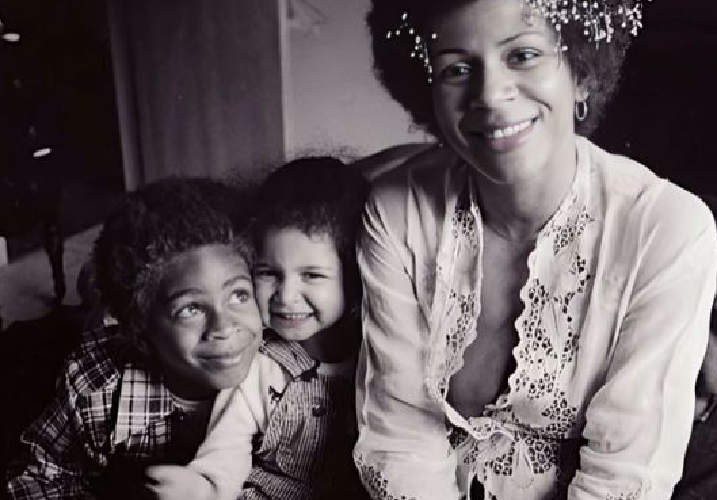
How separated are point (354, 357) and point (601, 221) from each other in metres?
0.30

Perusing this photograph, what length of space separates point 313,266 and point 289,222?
0.16 ft

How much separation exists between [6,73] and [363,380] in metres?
0.63

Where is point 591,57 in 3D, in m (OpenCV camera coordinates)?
(0.20, -0.16, 0.75)

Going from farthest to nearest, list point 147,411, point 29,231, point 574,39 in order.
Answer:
point 29,231 > point 147,411 > point 574,39

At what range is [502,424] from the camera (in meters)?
0.81

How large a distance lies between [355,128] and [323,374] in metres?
0.35

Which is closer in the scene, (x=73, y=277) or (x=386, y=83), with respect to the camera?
(x=386, y=83)

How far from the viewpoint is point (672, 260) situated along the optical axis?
71 centimetres

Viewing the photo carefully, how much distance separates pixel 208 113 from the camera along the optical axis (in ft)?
3.48

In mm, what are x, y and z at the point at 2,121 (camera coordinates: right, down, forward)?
(-452, -163, 1093)

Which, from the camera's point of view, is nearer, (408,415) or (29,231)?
(408,415)

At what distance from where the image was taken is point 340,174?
2.89ft

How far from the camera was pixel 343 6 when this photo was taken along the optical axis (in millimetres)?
1047

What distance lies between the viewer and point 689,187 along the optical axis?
3.85 ft

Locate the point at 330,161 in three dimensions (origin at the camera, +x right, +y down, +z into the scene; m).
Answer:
(-0.03, -0.09, 0.89)

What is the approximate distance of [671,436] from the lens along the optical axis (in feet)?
2.40

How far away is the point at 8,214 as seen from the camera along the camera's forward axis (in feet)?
3.59

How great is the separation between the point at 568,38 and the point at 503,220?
0.56ft

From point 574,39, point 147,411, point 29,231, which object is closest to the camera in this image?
point 574,39

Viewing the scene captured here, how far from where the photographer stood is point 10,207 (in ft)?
3.59

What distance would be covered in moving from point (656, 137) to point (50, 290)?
0.82 metres
